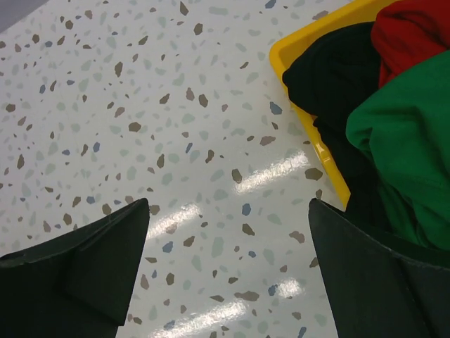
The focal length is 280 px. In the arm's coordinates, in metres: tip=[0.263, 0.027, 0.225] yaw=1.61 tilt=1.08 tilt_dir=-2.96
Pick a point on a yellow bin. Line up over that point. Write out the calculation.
Yellow bin: at (335, 20)
Going straight down, the gripper lands at: (273, 216)
Error right in the picture ≈ 0.081 m
Error up in the picture ≈ 0.208 m
Picture right, in the arm's axes = (cos(yaw), sin(yaw)) = (cos(1.61), sin(1.61)) = (-0.039, 0.999)
Picture up, in the arm's axes = (-sin(yaw), cos(yaw)) = (-0.999, -0.039)
Move = error right × picture right + error up × picture up = 0.081 × (-0.039, 0.999) + 0.208 × (-0.999, -0.039) = (-0.211, 0.073) m
New position = tip + move = (0.263, 0.027) + (-0.211, 0.073) = (0.052, 0.100) m
Length of the move = √((-0.211)² + 0.073²) = 0.223 m
Lined up before moving (within 0.02 m)? 0.223 ≥ 0.02, so no
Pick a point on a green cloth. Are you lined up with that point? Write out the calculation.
Green cloth: at (399, 128)
Going straight down, the gripper lands at: (273, 216)
Error right in the picture ≈ 0.108 m
Error up in the picture ≈ 0.058 m
Picture right, in the arm's axes = (cos(yaw), sin(yaw)) = (cos(1.61), sin(1.61)) = (-0.039, 0.999)
Picture up, in the arm's axes = (-sin(yaw), cos(yaw)) = (-0.999, -0.039)
Move = error right × picture right + error up × picture up = 0.108 × (-0.039, 0.999) + 0.058 × (-0.999, -0.039) = (-0.062, 0.106) m
New position = tip + move = (0.263, 0.027) + (-0.062, 0.106) = (0.201, 0.133) m
Length of the move = √((-0.062)² + 0.106²) = 0.123 m
Lined up (within 0.02 m)? 0.123 ≥ 0.02, so no
